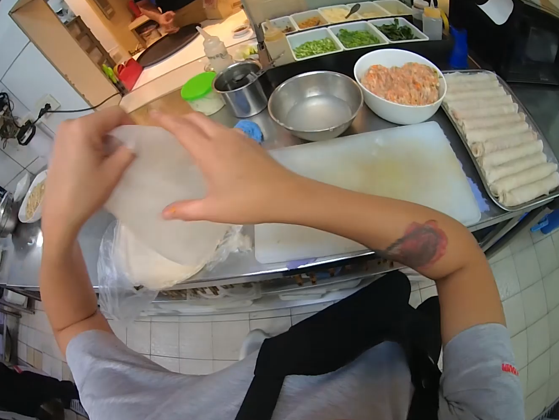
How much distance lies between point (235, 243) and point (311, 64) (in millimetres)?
457

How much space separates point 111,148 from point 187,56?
41.73 inches

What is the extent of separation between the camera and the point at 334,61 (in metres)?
0.58

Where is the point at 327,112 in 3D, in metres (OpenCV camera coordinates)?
(0.096, -0.187, 0.477)

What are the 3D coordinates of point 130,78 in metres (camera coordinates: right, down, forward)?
(-0.645, -0.593, 0.909)

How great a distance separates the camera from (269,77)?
526 mm

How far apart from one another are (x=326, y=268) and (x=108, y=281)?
0.42 meters

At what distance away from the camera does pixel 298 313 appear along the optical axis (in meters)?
1.16

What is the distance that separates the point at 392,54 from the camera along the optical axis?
0.45 meters

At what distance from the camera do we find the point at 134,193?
224 mm

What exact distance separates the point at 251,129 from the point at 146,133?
32.5 centimetres

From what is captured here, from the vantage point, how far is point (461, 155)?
38.1cm

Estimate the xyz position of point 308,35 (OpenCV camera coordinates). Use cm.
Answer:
(8.6, -43.5, 54.8)

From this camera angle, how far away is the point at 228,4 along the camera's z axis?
3.459ft

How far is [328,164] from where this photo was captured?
43.0 cm

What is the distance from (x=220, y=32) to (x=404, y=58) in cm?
82.3

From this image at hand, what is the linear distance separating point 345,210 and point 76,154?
22.5cm

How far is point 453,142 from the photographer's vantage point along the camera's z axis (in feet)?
1.29
